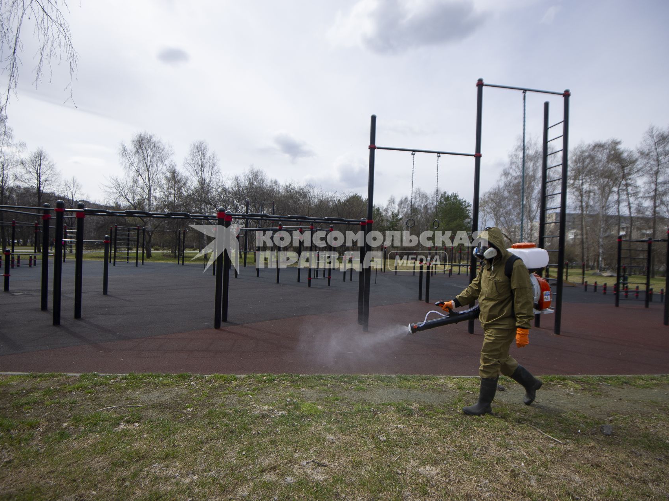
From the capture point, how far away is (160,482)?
2.57 metres

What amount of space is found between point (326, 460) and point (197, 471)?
91 cm

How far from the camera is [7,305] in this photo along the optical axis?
30.6 ft

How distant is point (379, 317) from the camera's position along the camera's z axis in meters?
9.85

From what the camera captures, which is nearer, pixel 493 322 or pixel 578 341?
pixel 493 322

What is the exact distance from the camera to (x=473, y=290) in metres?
4.23

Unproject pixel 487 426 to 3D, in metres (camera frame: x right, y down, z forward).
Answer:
(1.41, 1.62, 3.59)

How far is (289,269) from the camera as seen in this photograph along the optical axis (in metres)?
27.1

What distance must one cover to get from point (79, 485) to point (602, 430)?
13.9 ft

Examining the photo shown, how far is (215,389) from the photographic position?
434 centimetres

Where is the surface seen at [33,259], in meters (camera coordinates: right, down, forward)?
(-17.24, 0.52, 22.53)

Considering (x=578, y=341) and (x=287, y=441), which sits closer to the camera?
(x=287, y=441)

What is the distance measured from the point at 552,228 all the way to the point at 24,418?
3707cm

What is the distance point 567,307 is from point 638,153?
24.3 m

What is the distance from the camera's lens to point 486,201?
35.7 m

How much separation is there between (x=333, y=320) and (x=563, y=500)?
671 centimetres

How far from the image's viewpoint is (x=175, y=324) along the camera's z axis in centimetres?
801

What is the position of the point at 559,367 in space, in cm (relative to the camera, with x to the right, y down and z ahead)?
(343, 178, 594)

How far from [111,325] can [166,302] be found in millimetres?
3196

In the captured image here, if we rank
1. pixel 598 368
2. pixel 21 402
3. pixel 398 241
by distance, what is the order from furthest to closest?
pixel 398 241, pixel 598 368, pixel 21 402

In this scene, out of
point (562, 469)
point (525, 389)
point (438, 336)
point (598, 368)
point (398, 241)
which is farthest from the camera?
point (398, 241)

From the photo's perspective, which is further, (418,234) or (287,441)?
(418,234)

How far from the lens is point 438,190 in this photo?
487 inches
